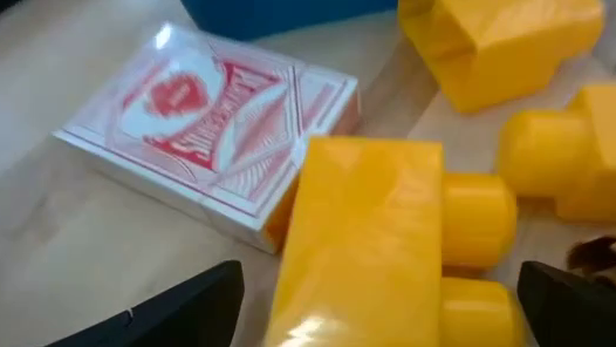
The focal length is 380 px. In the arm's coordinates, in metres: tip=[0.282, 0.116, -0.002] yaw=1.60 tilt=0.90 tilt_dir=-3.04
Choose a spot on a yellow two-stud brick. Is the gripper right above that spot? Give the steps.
Yellow two-stud brick: pixel (371, 276)
Going straight down, the gripper lands at: (385, 280)
Offset right in the picture ≈ -0.002 m
Offset up in the picture ≈ -0.007 m
Picture right, in the arm's axes = (cos(yaw), sin(yaw)) = (cos(1.60), sin(1.60)) = (-0.029, 1.000)
Picture up, in the arm's axes = (-sin(yaw), cos(yaw)) = (-1.000, -0.029)
Move = offset right × picture right + offset up × picture up = -0.002 × (-0.029, 1.000) + (-0.007) × (-1.000, -0.029) = (0.007, -0.002) m
Target = tip + move = (0.282, 0.116) + (0.007, -0.002) = (0.289, 0.114) m
Length of the move = √(0.007² + (-0.002)²) = 0.007 m
Lined up (within 0.02 m)? 0.007 < 0.02, so yes
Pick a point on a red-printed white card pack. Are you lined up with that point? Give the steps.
Red-printed white card pack: pixel (213, 129)
Going straight down, the gripper lands at: (385, 280)
Offset right in the picture ≈ -0.054 m
Offset up in the picture ≈ 0.050 m
Picture right, in the arm's axes = (cos(yaw), sin(yaw)) = (cos(1.60), sin(1.60)) = (-0.029, 1.000)
Picture up, in the arm's axes = (-sin(yaw), cos(yaw)) = (-1.000, -0.029)
Move = offset right × picture right + offset up × picture up = -0.054 × (-0.029, 1.000) + 0.050 × (-1.000, -0.029) = (-0.048, -0.055) m
Target = tip + move = (0.282, 0.116) + (-0.048, -0.055) = (0.234, 0.061) m
Length of the move = √((-0.048)² + (-0.055)²) = 0.073 m
Lined up (within 0.02 m)? 0.073 ≥ 0.02, so no
